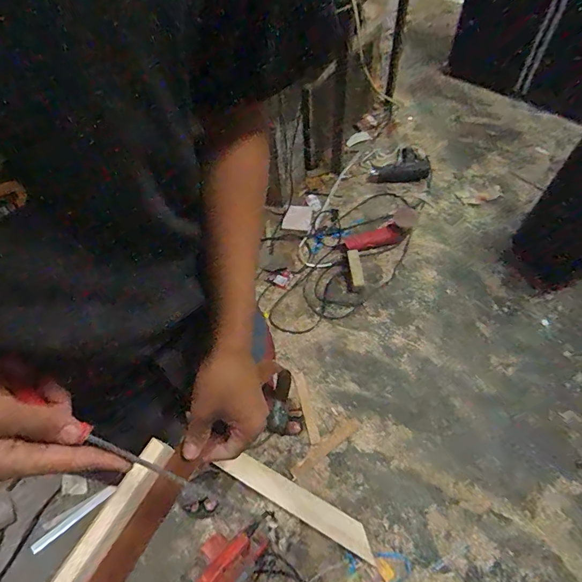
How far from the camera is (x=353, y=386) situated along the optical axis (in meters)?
1.341

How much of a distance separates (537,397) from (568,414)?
10.6 cm

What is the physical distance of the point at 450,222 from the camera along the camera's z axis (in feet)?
5.513

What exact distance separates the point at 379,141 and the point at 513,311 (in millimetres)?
1012

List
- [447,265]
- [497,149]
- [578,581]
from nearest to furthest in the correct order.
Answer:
[578,581]
[447,265]
[497,149]

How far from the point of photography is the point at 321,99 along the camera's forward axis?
173.0cm

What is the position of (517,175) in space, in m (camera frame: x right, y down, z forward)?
(0.984, -0.502, 1.711)

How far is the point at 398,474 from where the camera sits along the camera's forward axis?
118.5 centimetres

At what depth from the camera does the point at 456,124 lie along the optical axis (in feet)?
6.634

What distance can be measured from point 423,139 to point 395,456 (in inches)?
66.98

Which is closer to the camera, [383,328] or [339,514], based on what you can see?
[339,514]

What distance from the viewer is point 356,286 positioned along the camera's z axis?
152.4cm

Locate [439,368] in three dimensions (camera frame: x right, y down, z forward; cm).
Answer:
(51.1, 26.8, 135.3)

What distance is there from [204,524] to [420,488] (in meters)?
0.641

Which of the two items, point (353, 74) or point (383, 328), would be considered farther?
point (353, 74)

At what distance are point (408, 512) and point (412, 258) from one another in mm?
897

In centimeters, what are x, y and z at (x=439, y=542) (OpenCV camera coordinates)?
(41.0, 69.4, 108.6)

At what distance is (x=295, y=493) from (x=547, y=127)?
2.001 m

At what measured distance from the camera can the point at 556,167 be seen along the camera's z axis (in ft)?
5.123

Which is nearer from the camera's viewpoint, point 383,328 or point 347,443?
point 347,443

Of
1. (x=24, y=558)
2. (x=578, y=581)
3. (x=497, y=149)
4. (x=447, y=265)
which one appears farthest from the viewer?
(x=497, y=149)

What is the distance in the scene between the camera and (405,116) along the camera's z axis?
1.987 m

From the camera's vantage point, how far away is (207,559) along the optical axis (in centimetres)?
108.1
